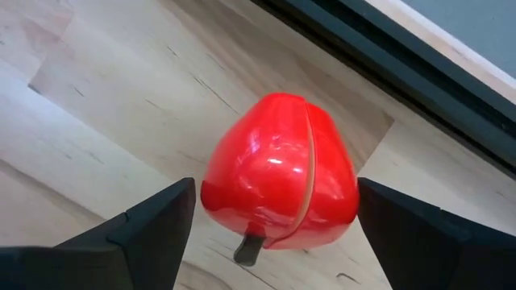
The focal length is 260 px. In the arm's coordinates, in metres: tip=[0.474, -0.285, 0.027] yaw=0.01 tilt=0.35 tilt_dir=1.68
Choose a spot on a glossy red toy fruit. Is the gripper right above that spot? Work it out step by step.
Glossy red toy fruit: pixel (280, 193)
Where the gripper would land: (281, 188)
Error right in the image ≈ -0.002 m
Error up in the image ≈ 0.002 m
Image right, in the arm's axes = (cos(yaw), sin(yaw)) = (cos(0.01), sin(0.01)) = (1.000, 0.010)
Image up, in the arm's axes = (-sin(yaw), cos(yaw)) = (-0.010, 1.000)
Move = error right × image right + error up × image up = -0.002 × (1.000, 0.010) + 0.002 × (-0.010, 1.000) = (-0.002, 0.002) m
New position = tip + move = (0.474, -0.285) + (-0.002, 0.002) = (0.472, -0.283) m
Distance to move = √((-0.002)² + 0.002²) = 0.003 m
Lined up (within 0.02 m)? 0.003 < 0.02, so yes
